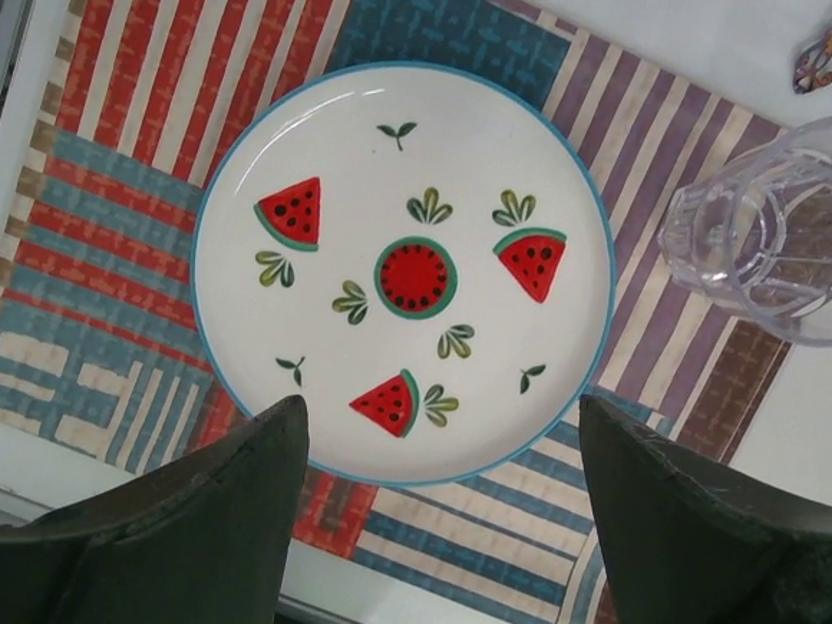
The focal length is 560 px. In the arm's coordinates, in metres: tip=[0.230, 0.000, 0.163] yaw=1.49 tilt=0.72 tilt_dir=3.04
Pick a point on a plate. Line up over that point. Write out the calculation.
Plate: at (403, 264)
Going straight down, the gripper lands at: (441, 334)
Offset right in the picture ~ -0.019 m
Offset up in the picture ~ 0.036 m
Picture right, in the arm's axes = (cos(yaw), sin(yaw)) = (cos(1.49), sin(1.49)) = (0.081, 0.997)
Picture up, in the arm's axes = (-sin(yaw), cos(yaw)) = (-0.997, 0.081)
Move = offset right * picture right + offset up * picture up = -0.019 * (0.081, 0.997) + 0.036 * (-0.997, 0.081) = (-0.037, -0.016) m
Target = tip + move = (0.230, 0.000) + (-0.037, -0.016) = (0.193, -0.016) m
Length of the move = sqrt((-0.037)**2 + (-0.016)**2) = 0.040 m
Lined up before the move (within 0.02 m)? 0.040 >= 0.02, so no
